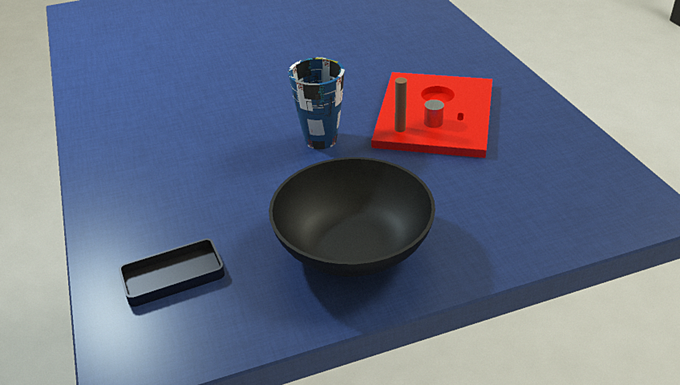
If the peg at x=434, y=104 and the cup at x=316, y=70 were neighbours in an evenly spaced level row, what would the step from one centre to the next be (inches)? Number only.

4.7

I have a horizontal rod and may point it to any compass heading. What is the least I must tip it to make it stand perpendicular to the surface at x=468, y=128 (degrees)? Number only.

90

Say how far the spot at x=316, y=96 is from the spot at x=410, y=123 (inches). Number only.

4.7

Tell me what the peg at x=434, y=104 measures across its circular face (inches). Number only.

0.8

